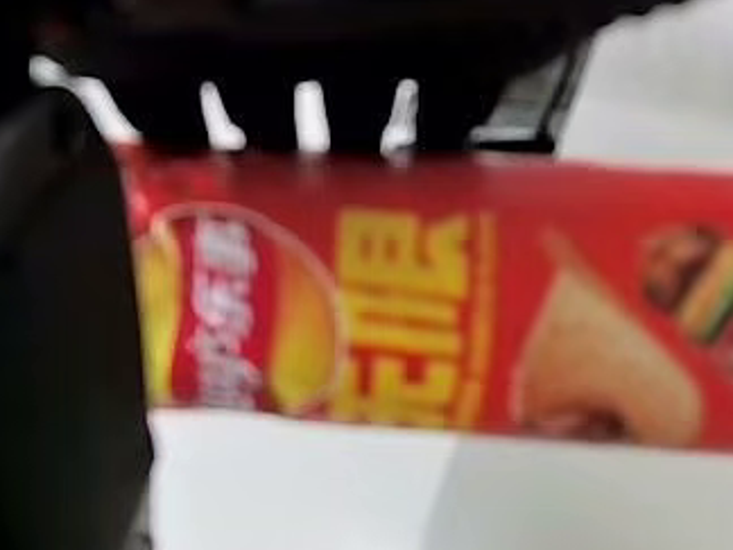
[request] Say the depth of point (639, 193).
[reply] Roughly 116 mm.
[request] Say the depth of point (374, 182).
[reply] Roughly 116 mm.
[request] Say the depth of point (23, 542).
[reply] Roughly 85 mm.
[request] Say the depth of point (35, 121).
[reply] Roughly 72 mm.
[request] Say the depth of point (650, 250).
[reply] Roughly 115 mm.
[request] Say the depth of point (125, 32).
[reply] Roughly 80 mm.
